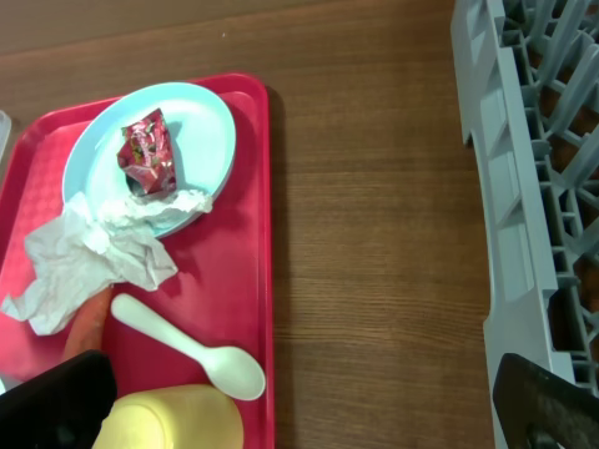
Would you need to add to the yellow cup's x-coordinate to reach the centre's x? yes
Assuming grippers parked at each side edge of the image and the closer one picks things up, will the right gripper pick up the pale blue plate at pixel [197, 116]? no
